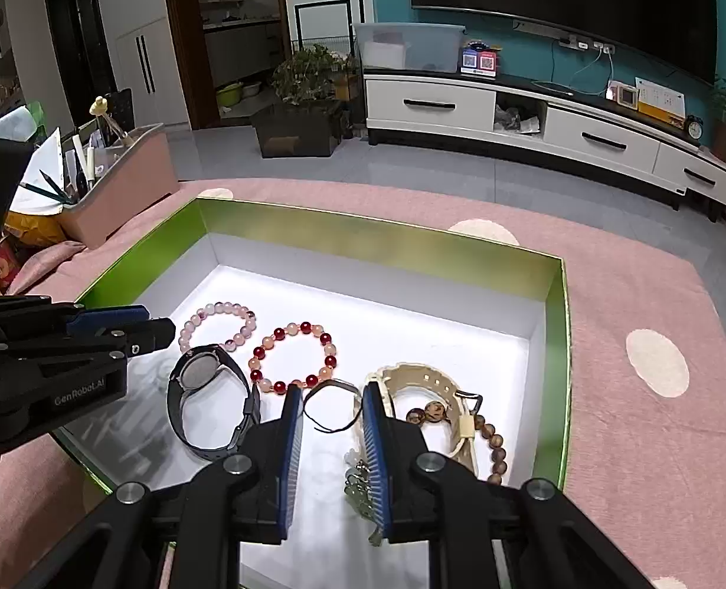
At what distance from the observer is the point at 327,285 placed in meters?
0.28

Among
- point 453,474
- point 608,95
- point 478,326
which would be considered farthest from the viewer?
point 608,95

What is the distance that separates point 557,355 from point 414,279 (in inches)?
4.41

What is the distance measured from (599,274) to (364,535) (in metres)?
0.30

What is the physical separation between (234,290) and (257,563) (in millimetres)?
212

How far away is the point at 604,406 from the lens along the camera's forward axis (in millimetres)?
197

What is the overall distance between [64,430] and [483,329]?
1.016 feet

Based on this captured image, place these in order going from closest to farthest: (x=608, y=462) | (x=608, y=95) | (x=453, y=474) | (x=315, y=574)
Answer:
(x=453, y=474) < (x=315, y=574) < (x=608, y=462) < (x=608, y=95)

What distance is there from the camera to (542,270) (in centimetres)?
20.1

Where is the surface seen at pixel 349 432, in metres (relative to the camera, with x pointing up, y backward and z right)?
(-0.079, -0.197, -0.007)

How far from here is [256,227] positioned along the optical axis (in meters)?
0.27

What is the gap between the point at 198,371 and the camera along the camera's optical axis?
0.21 meters

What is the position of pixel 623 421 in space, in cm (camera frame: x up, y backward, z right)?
(-8.2, -18.6, 17.6)

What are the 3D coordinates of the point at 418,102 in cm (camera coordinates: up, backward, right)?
(86.9, -147.9, 26.3)

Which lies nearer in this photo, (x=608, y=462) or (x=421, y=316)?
(x=608, y=462)

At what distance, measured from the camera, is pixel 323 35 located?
1613 millimetres

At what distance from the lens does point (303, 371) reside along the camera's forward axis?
0.23 m

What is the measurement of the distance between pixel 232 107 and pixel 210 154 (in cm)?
127.8

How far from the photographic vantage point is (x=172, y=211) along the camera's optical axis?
1.350 ft

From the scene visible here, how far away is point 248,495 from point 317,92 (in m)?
1.95

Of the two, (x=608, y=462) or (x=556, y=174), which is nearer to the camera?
(x=608, y=462)

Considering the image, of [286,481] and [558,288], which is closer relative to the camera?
[286,481]

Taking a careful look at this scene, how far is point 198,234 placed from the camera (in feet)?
0.92
